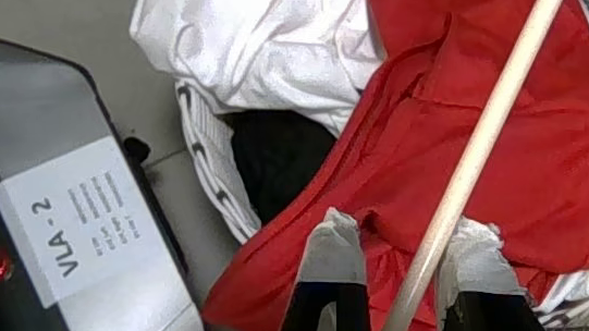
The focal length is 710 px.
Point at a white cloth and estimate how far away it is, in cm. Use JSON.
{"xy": [247, 22], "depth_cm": 46.6}
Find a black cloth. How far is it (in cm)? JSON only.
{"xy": [281, 142], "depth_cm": 51.9}
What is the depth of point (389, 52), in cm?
46.8
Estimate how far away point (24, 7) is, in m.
0.811
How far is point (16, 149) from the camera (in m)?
0.540
